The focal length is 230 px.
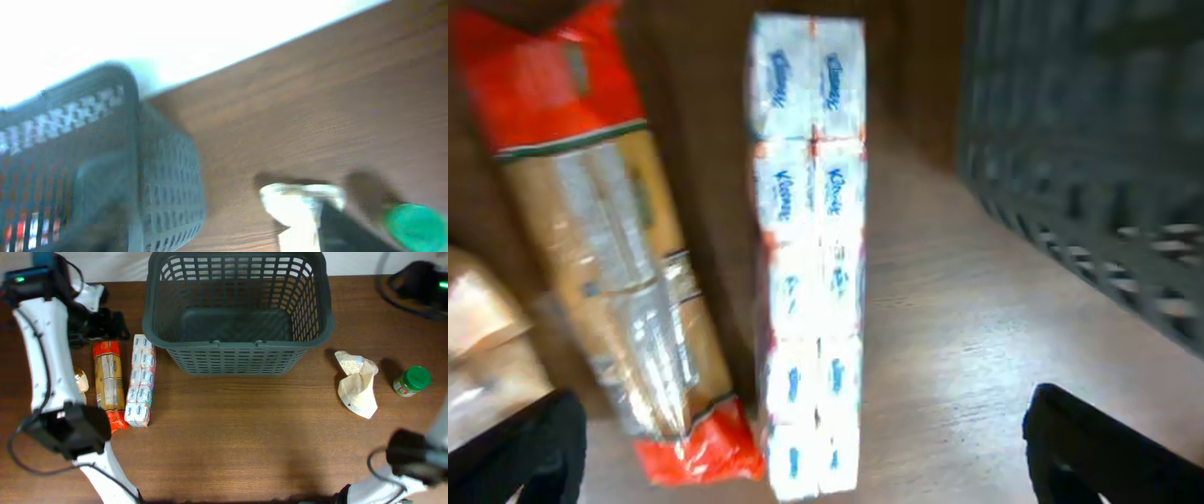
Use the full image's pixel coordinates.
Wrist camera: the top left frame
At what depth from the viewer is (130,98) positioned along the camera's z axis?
297 mm

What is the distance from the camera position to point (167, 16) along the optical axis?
0.418 metres

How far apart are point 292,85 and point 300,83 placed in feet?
0.051

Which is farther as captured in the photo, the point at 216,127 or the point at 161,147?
the point at 216,127

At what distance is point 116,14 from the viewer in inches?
15.52

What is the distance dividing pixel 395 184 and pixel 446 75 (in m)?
0.223

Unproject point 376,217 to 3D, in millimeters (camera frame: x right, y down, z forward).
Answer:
(266, 159, 387)

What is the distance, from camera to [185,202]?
1.274ft

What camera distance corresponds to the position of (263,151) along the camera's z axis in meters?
0.487

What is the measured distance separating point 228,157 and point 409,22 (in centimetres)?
46.7

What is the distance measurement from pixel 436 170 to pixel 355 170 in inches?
4.68

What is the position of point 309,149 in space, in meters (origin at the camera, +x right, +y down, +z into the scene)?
(0.175, 0.049, 0.456)

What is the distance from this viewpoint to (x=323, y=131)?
0.456m

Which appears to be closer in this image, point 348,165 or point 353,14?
point 348,165

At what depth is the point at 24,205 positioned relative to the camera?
0.441 meters

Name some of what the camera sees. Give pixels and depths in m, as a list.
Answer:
- container (146, 182): 0.279 m

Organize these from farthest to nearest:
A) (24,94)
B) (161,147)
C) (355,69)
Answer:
(24,94), (355,69), (161,147)

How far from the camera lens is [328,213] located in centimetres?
7.8
